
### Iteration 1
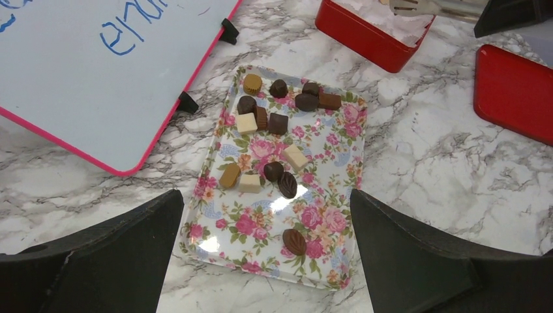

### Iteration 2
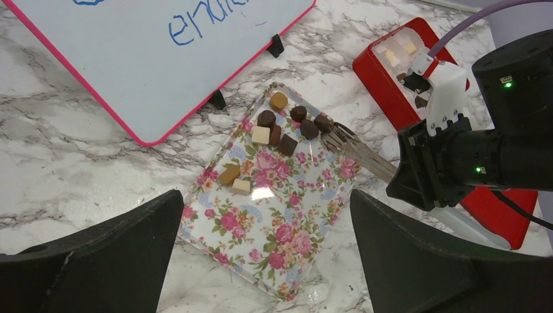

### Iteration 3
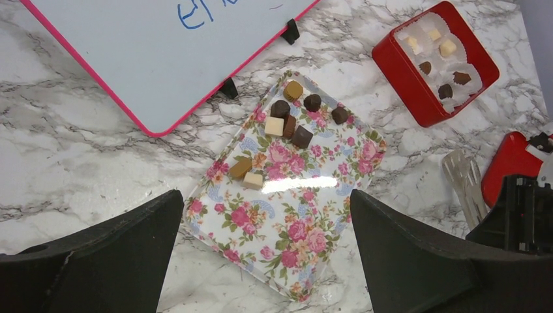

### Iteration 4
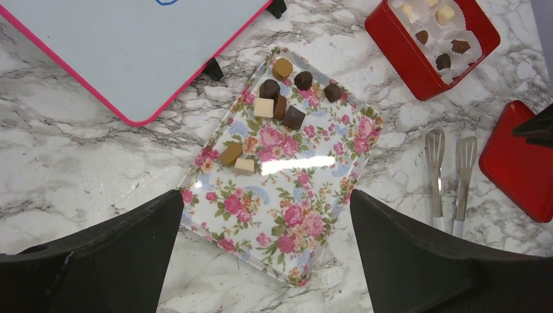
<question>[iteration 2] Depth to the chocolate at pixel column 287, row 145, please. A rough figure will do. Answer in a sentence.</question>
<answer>From the look of it, the chocolate at pixel column 287, row 145 is 45cm from the camera.</answer>
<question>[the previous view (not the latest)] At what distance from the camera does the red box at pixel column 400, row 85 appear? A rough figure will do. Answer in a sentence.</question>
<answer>Along the camera's viewing axis, the red box at pixel column 400, row 85 is 51cm out.</answer>
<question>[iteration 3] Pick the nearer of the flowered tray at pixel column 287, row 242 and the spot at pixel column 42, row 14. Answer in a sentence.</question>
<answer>The flowered tray at pixel column 287, row 242 and the spot at pixel column 42, row 14 differ in depth, and the closer of them is the spot at pixel column 42, row 14.</answer>
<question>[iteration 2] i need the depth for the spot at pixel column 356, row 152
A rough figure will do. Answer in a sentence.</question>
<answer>The spot at pixel column 356, row 152 appears at a camera distance of 42cm.</answer>
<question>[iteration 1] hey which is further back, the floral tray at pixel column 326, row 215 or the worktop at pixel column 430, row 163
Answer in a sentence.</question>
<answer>For the floral tray at pixel column 326, row 215 versus the worktop at pixel column 430, row 163, the deeper object is the worktop.</answer>
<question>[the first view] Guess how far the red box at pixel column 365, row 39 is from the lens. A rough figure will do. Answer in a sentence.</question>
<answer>The depth at the red box at pixel column 365, row 39 is 48cm.</answer>
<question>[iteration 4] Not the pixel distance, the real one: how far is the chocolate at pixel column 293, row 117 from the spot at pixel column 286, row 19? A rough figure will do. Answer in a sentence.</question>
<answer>The segment joining the chocolate at pixel column 293, row 117 and the spot at pixel column 286, row 19 has a length of 18cm.</answer>
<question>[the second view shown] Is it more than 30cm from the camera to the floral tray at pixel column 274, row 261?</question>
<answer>Yep.</answer>
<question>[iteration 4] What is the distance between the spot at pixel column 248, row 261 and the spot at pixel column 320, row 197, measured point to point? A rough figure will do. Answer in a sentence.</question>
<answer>The spot at pixel column 248, row 261 and the spot at pixel column 320, row 197 sit about 14cm from each other.</answer>
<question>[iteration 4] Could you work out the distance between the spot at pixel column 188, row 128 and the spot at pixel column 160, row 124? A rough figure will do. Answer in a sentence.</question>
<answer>Measured point to point, the spot at pixel column 188, row 128 and the spot at pixel column 160, row 124 are 4cm apart.</answer>
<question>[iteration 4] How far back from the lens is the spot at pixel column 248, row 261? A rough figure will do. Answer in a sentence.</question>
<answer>The spot at pixel column 248, row 261 has a depth from the camera of 36cm.</answer>
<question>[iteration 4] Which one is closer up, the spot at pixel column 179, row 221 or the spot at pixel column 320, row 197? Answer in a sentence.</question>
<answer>Of the spot at pixel column 179, row 221 and the spot at pixel column 320, row 197, the one in front from the camera's view is the spot at pixel column 179, row 221.</answer>
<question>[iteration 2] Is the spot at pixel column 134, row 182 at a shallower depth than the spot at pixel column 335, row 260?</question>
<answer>Yep.</answer>
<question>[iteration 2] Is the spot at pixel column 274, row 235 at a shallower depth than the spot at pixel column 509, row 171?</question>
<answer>Nope.</answer>
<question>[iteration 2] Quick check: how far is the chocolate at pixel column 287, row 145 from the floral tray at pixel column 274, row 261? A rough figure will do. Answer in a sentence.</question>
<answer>The distance separating the chocolate at pixel column 287, row 145 and the floral tray at pixel column 274, row 261 is roughly 18cm.</answer>
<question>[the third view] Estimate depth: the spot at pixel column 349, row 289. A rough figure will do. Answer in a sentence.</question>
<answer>The spot at pixel column 349, row 289 has a depth from the camera of 42cm.</answer>
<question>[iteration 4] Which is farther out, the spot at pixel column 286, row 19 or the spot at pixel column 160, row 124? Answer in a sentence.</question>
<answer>Of the pair the spot at pixel column 286, row 19 and the spot at pixel column 160, row 124, the one farther out is the spot at pixel column 286, row 19.</answer>
